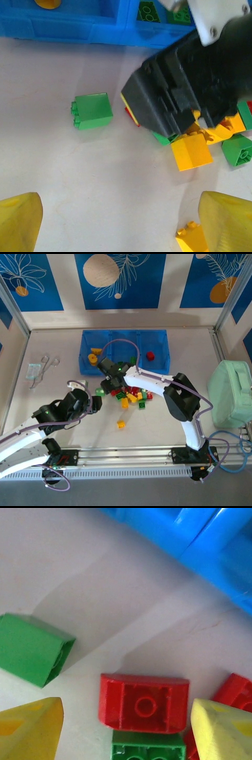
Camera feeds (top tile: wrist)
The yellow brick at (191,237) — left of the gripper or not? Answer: No
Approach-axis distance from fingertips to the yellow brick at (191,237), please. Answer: Approx. 8.6cm.
